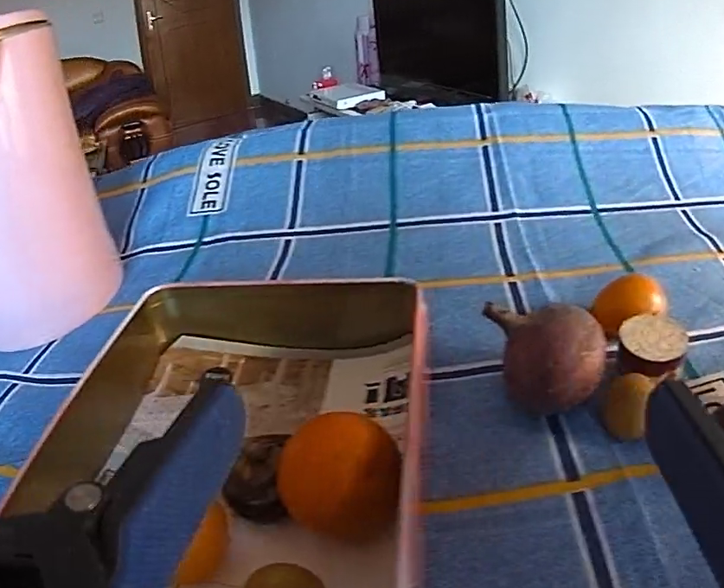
The z-distance from the camera to the spot at (x=210, y=306) is 0.28 metres.
The z-distance from the camera to the spot at (x=400, y=54) is 1.95 metres.
The z-distance from the camera to the spot at (x=480, y=559) is 0.17 metres.
The z-distance from the camera to the spot at (x=380, y=240) is 0.38 metres.
The z-distance from the camera to the spot at (x=513, y=18) is 1.55 metres.
The z-distance from the camera to the spot at (x=5, y=437) is 0.24 metres.
Relative to the camera, the spot at (x=377, y=28) sits at a depth of 2.03 metres.
